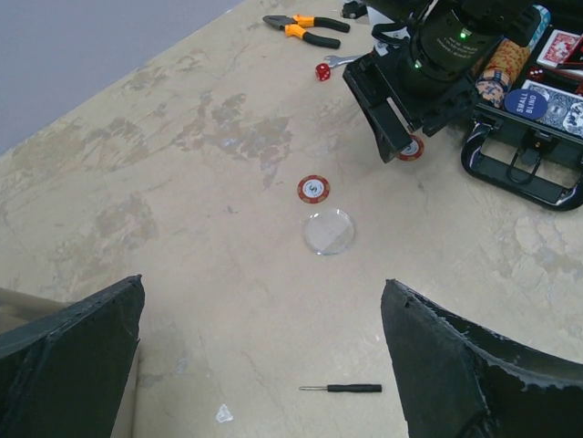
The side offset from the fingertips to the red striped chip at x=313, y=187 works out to two inches right.
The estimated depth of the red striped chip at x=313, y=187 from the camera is nineteen inches.
